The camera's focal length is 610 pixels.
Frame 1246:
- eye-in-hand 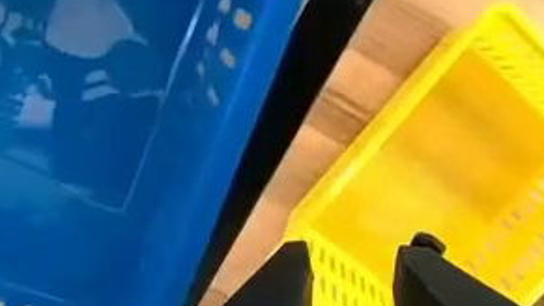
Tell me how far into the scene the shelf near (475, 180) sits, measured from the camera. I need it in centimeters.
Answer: 31.7 centimetres
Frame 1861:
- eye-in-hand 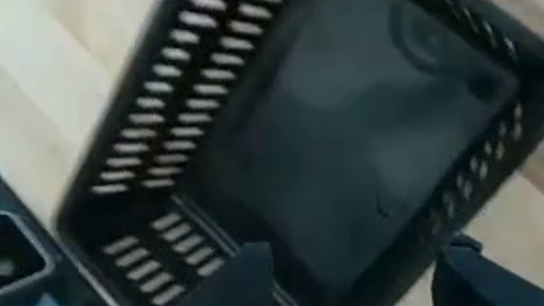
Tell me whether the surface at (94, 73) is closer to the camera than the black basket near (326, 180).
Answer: no
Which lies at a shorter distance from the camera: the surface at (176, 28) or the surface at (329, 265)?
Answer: the surface at (176, 28)
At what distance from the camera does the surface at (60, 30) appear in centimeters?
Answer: 28.5 centimetres
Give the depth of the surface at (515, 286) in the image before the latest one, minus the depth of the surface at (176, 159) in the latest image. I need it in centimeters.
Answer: 4.3 centimetres
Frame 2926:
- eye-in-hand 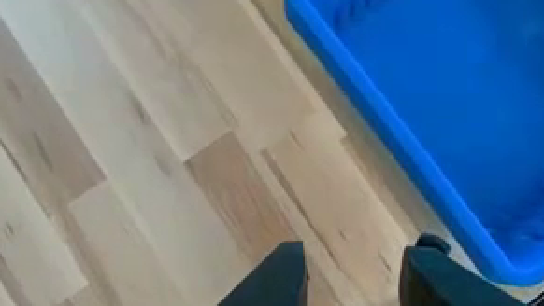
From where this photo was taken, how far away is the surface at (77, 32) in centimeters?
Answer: 39.9 centimetres
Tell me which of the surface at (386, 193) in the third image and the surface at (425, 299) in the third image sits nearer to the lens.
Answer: the surface at (425, 299) in the third image
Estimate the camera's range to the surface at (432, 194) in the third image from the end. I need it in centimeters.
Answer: 31.8 centimetres
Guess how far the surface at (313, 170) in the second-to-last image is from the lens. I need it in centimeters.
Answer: 22.8 centimetres
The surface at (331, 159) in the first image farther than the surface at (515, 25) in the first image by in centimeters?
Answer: 6.7 centimetres
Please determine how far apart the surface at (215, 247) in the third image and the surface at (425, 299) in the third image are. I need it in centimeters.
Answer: 29.7 centimetres
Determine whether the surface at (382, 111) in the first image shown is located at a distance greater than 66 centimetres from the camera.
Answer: no
